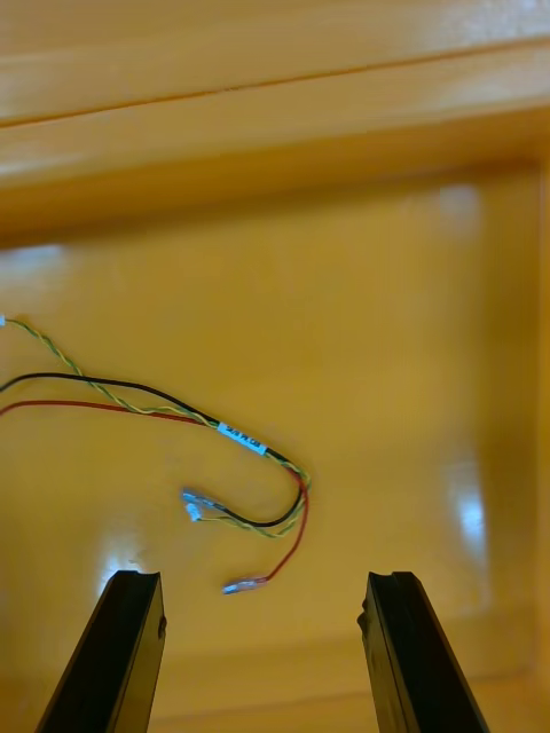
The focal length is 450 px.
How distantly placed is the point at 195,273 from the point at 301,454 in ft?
0.312

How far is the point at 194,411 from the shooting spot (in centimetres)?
20.5

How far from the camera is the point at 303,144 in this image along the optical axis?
121 millimetres

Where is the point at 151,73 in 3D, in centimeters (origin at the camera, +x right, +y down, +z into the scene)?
(-2.9, -7.4, 11.3)

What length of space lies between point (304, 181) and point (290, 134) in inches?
2.17

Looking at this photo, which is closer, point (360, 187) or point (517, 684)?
point (360, 187)

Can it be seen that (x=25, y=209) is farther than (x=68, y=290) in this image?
No

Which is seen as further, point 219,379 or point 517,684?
point 517,684

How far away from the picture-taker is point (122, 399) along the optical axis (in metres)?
0.203

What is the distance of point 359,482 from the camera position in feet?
0.710

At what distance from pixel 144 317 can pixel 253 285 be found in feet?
0.159

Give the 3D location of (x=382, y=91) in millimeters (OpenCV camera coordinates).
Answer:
(30, -71, 115)

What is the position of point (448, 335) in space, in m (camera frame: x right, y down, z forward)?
(0.081, -0.014, 0.200)

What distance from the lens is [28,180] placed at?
12.0cm

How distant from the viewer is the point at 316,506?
0.219 meters

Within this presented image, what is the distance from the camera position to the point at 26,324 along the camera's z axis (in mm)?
193

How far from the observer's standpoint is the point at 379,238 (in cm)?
18.9

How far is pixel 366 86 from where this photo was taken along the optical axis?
11.5cm

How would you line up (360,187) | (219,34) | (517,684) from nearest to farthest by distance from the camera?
(219,34) < (360,187) < (517,684)

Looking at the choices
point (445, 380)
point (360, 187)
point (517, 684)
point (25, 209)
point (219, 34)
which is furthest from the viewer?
point (517, 684)

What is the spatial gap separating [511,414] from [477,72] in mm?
149

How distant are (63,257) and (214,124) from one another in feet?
0.330

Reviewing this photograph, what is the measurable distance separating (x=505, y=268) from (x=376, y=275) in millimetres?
56
